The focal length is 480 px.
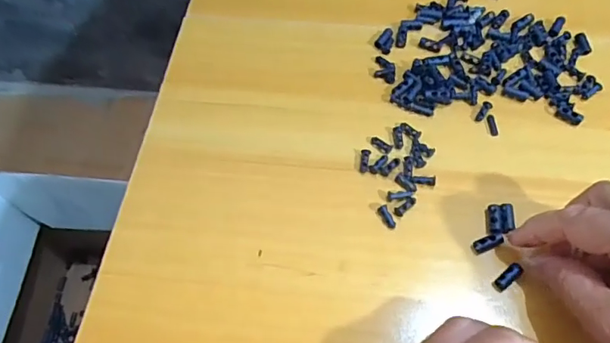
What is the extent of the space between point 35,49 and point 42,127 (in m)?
0.162

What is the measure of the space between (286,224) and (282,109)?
94 millimetres

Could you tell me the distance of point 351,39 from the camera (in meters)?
0.407

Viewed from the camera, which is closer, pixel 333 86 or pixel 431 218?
pixel 431 218

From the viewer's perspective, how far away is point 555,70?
0.377 meters

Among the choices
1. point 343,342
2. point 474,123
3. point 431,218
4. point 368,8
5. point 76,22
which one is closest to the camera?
point 343,342

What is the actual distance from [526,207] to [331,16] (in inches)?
8.98

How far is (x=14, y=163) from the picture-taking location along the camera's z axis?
3.373 feet

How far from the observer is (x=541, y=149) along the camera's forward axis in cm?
34.7

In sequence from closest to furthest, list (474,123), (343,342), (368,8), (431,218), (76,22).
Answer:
(343,342) → (431,218) → (474,123) → (368,8) → (76,22)

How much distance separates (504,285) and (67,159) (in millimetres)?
1026

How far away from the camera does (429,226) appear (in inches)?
12.66

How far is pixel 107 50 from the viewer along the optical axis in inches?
38.39

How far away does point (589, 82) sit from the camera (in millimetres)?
367

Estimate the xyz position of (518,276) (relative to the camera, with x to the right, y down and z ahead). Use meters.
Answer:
(0.131, 0.064, 0.295)

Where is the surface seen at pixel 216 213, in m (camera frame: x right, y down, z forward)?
(-0.062, 0.029, 0.335)

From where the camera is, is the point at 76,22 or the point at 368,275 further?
the point at 76,22

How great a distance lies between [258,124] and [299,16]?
0.395 ft

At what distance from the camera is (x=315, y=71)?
0.390 m

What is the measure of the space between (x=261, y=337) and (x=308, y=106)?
17.4 centimetres

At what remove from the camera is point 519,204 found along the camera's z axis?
0.321 m

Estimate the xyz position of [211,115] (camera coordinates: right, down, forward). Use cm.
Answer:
(-7.2, -4.3, 37.0)

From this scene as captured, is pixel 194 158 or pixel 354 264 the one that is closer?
pixel 354 264
